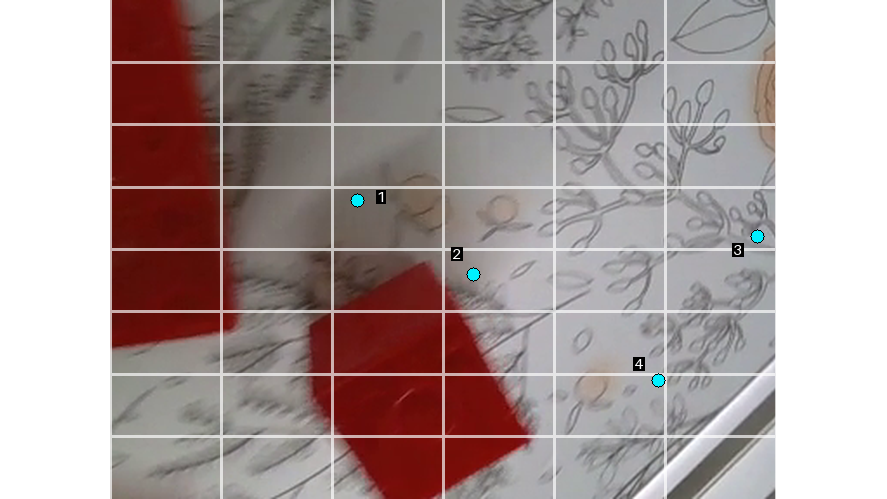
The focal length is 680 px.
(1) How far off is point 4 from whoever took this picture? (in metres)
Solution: 0.181
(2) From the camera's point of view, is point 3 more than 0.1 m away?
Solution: Yes.
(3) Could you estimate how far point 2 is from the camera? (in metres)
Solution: 0.163
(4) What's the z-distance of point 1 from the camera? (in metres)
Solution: 0.154
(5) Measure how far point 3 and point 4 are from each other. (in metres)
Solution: 0.047
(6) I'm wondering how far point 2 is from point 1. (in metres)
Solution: 0.033
